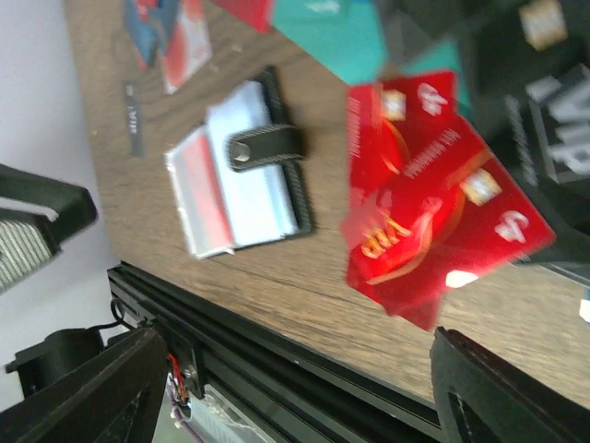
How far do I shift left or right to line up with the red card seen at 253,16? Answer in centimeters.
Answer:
2.8 left
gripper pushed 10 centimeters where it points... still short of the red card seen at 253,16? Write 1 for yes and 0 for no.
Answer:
1
